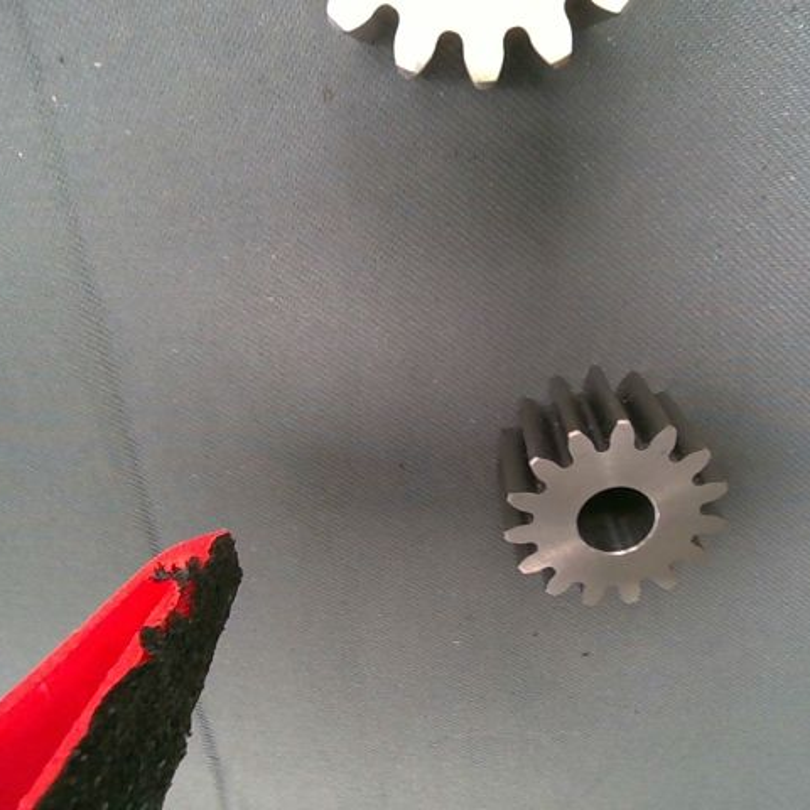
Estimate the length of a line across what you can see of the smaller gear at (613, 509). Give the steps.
Real span ≈ 4.5 cm
Edges: (536, 402), (669, 586)
Apparent span = sqrt((669 - 536)^2 + (586 - 402)^2) = 227 px
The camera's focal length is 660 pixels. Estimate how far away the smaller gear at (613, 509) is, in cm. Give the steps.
Depth = focal length * real span / apparent span = 660 * 4.5 / 227 = 13.1 cm
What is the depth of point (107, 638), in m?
0.07
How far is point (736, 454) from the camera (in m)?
0.15
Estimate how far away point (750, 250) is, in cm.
12.7
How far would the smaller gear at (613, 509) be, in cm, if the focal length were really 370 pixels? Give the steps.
Depth = focal length * real span / apparent span = 370 * 4.5 / 227 = 7.3 cm
